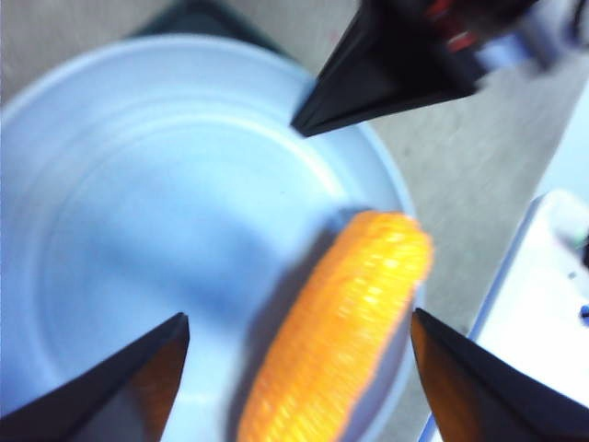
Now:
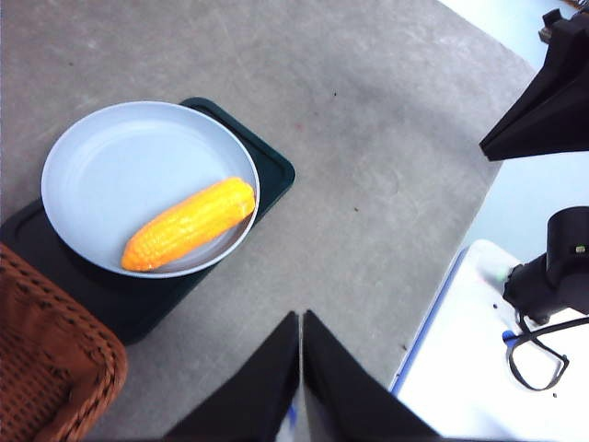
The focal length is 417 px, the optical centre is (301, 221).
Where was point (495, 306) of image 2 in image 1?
[573, 275]
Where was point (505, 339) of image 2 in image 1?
[584, 314]
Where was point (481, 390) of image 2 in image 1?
[555, 380]
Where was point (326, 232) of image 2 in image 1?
hidden
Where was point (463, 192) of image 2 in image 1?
[537, 129]
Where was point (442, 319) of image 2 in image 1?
[510, 294]
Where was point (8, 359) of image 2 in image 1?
out of view
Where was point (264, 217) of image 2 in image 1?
hidden
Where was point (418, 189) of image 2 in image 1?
[482, 125]
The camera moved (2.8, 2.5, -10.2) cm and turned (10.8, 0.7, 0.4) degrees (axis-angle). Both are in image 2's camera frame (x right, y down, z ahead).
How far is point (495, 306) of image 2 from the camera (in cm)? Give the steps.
In image 1: (573, 275)
Lens distortion: small
Corrected for the turn = (573, 275) rotated by (-10.8, -0.7, -0.4) degrees = (578, 355)
Disparity in x = 578 - 495 = 83 px
Pixels from centre = 578 - 301 = 277 px
Depth = (focal length * move right - pixels from centre * move ahead) / disparity = (417 * 2.8 - 277 * (-10.2)) / 83 = (1167.6 - (-2825.4)) / 83 = 3993 / 83 = 48.1 cm
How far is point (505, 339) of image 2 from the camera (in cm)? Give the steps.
In image 1: (584, 314)
Lens distortion: small
Corrected for the turn = (584, 314) rotated by (-10.8, -0.7, -0.4) degrees = (595, 398)
Disparity in x = 595 - 505 = 90 px
Pixels from centre = 595 - 301 = 294 px
Depth = (focal length * move right - pixels from centre * move ahead) / disparity = (417 * 2.8 - 294 * (-10.2)) / 90 = (1167.6 - (-2998.8)) / 90 = 4166.4 / 90 = 46.3 cm
